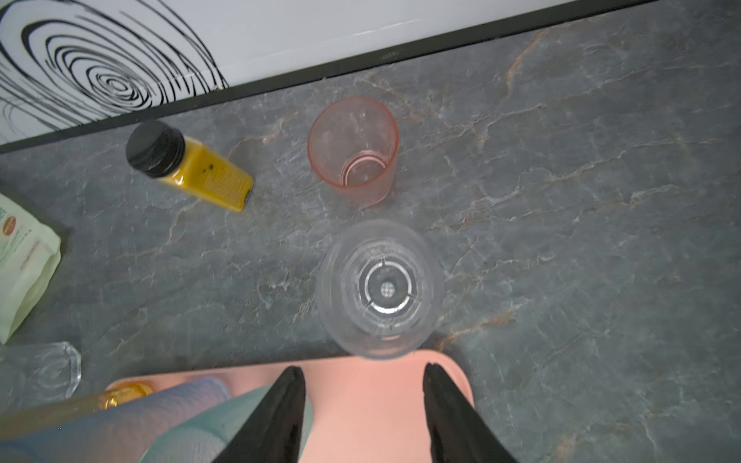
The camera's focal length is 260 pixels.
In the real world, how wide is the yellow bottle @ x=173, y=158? 1.6 inches.
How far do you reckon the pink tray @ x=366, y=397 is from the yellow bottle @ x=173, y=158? 9.9 inches.
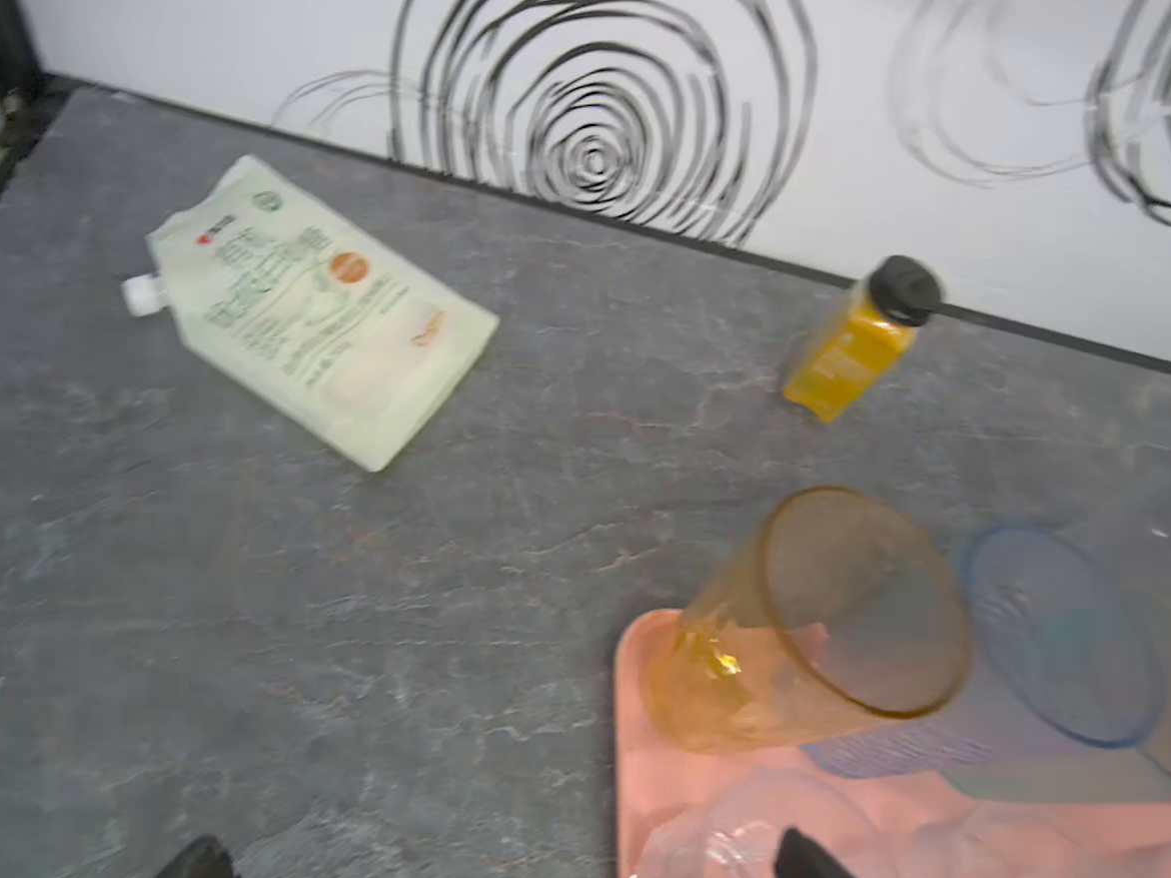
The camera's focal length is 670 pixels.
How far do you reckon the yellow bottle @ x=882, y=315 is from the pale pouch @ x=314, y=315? 13.5 inches.
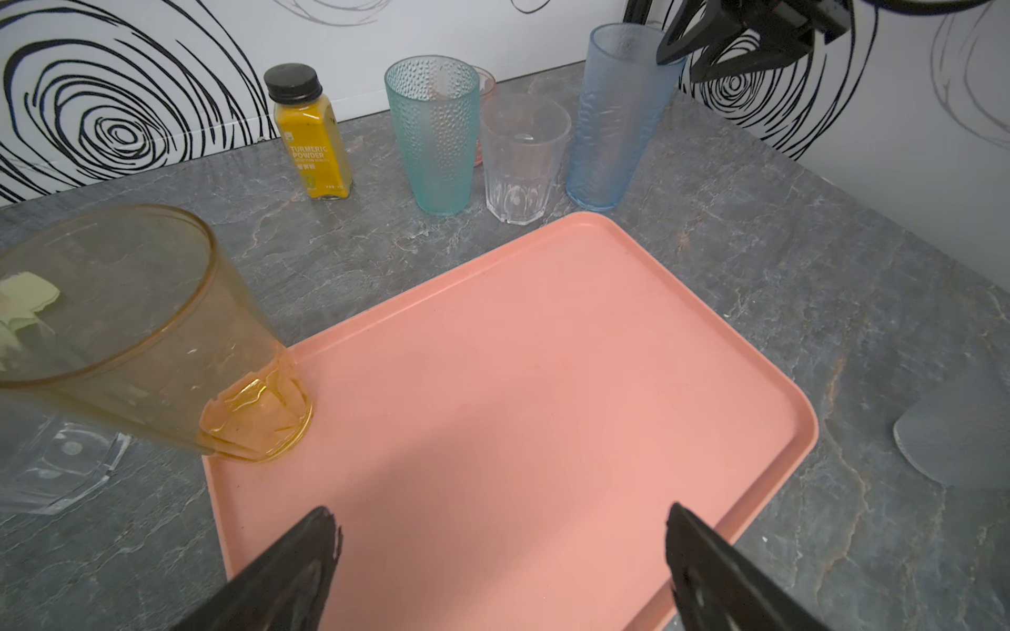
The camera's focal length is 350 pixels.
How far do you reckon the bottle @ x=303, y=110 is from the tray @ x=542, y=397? 12.1 inches.
